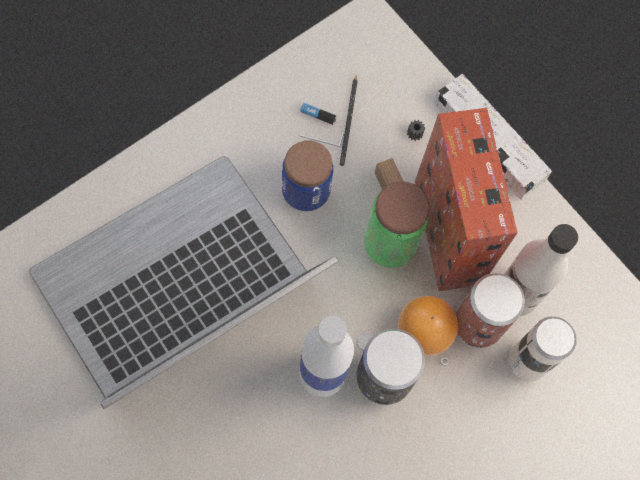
Q1. Range to the gear located at <415, 130>, in cm? Reply in plain English.
A1. The depth is 138cm.

Q2. I want to know how far the gear located at <415, 130> is from the block located at <387, 173>. In cm, please. Reply in plain English.
A2. approx 8cm

Q3. Can you tell how far the can located at <390, 366> is from the camera, in cm? Reply in plain English.
A3. It's about 118cm away.

Q4. Tell me the distance from the camera to the block located at <387, 173>. In cm, please. Reply in plain English.
A4. Somewhere near 135cm.

